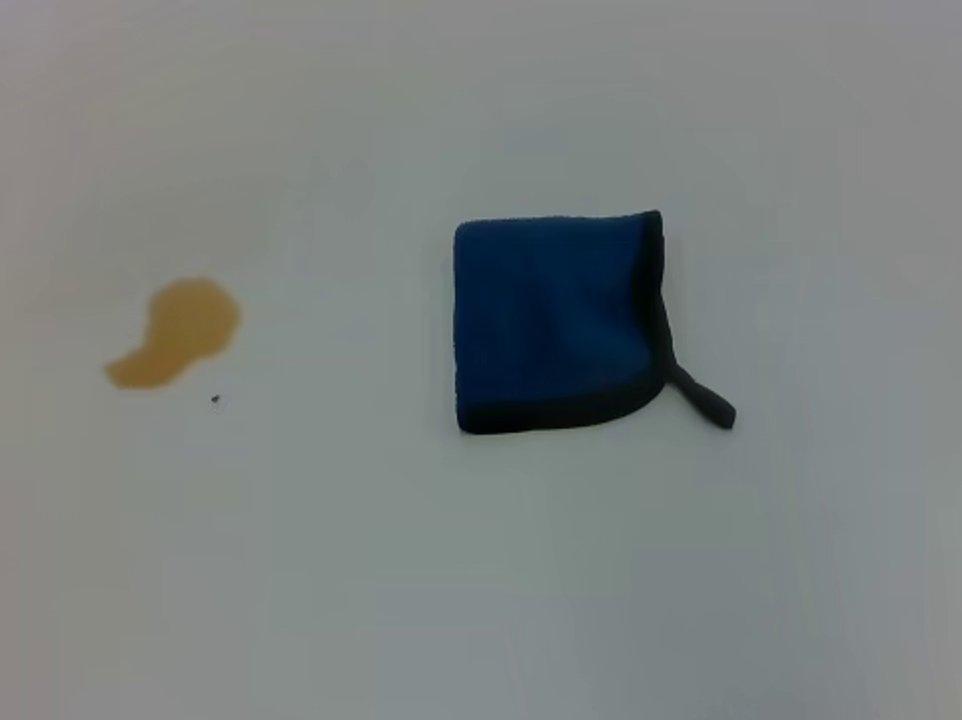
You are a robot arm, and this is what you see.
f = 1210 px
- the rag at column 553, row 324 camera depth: 59.5 cm
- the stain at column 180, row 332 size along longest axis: 7.5 cm
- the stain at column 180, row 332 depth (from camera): 61.9 cm
